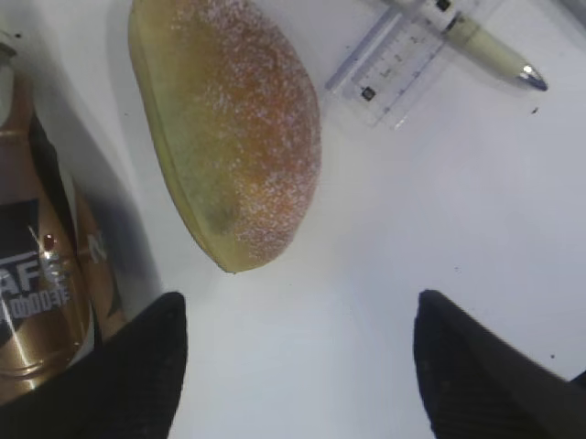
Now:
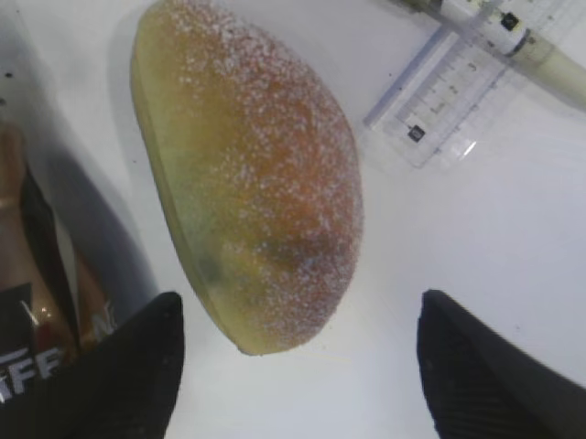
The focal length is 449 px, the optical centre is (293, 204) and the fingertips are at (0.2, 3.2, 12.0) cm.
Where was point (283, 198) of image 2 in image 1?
[253, 120]
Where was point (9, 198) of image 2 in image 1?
[18, 130]
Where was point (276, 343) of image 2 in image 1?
[248, 254]
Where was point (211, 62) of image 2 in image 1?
[197, 13]
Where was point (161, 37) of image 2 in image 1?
out of view
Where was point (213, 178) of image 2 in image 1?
[197, 106]
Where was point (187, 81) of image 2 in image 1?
[177, 28]
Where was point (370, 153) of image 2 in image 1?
[330, 112]
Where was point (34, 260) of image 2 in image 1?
[40, 182]
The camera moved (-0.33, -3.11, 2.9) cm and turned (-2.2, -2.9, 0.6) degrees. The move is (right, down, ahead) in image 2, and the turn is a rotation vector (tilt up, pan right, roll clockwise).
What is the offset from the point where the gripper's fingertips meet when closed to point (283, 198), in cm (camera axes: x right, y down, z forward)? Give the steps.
In image 1: (253, 120)
Lens distortion: small
With the camera's turn undone = (253, 120) rotated by (2.2, 2.9, -0.6) degrees = (275, 103)
Parallax in y = 103 - 198 = -95 px
Pixels from centre = 103 - 204 = -101 px
Depth = (focal length × move down - pixels from centre × move ahead) / parallax = (449 × (-3.11) - (-101) × 2.9) / (-95) = (-1396.39 - (-292.9)) / (-95) = -1103.49 / (-95) = 11.6 cm
Right of the camera = (x - centre x) × depth / focal length = (283 - 293) × 11.6 / 449 = -0.3 cm
Down from the camera = (y - centre y) × depth / focal length = (198 - 204) × 11.6 / 449 = -0.2 cm
From the fingertips = (right, down, depth) - fingertips = (-0.3, -0.2, 11.6) - (0.2, 3.2, 12.0) = (-0.5, -3.4, -0.4) cm
Between the fingers? no
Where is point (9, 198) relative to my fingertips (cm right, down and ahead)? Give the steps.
In image 1: (18, 130)
Lens distortion: small
With the camera's turn undone = (18, 130) rotated by (2.2, 2.9, -0.6) degrees = (46, 117)
Parallax in y = 117 - 198 = -81 px
Pixels from centre = 117 - 204 = -87 px
Depth = (focal length × move down - pixels from centre × move ahead) / parallax = (449 × (-3.11) - (-87) × 2.9) / (-81) = (-1396.39 - (-252.3)) / (-81) = -1144.09 / (-81) = 14.1 cm
Right of the camera = (x - centre x) × depth / focal length = (9 - 293) × 14.1 / 449 = -8.9 cm
Down from the camera = (y - centre y) × depth / focal length = (198 - 204) × 14.1 / 449 = -0.2 cm
From the fingertips = (right, down, depth) - fingertips = (-8.9, -0.2, 14.1) - (0.2, 3.2, 12.0) = (-9.1, -3.4, 2.1) cm
Between the fingers? no
